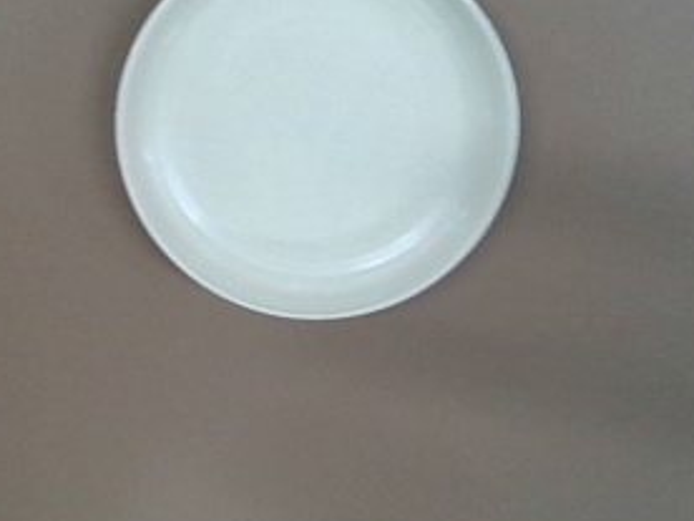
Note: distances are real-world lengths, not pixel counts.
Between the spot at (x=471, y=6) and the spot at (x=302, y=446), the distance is 269 millimeters.
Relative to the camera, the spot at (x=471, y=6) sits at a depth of 458 millimeters.
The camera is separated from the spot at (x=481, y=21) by 461 millimeters.
